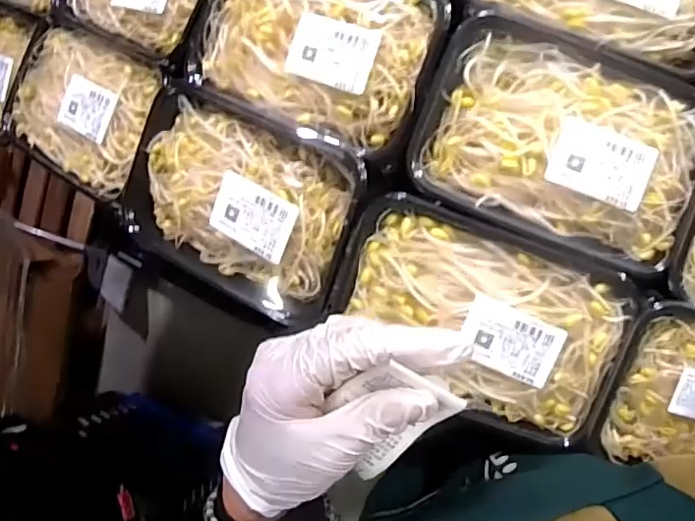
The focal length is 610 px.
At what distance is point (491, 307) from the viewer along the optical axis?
14.22 inches

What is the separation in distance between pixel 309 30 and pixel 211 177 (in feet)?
0.392

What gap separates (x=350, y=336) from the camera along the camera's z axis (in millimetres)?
253

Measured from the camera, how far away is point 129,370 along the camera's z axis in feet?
6.115

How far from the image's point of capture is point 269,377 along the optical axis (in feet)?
0.849

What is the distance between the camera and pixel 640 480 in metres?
0.271

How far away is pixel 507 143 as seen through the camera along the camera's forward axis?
354 mm

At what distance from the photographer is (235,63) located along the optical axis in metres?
0.417

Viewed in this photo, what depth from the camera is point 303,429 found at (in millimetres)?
262

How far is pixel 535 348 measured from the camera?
356 mm

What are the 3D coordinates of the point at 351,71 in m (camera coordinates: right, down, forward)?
(0.000, -0.119, 0.379)

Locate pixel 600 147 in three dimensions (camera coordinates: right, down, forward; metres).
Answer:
(0.150, -0.066, 0.335)

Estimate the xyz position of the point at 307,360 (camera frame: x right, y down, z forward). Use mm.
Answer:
(-18, 41, 253)
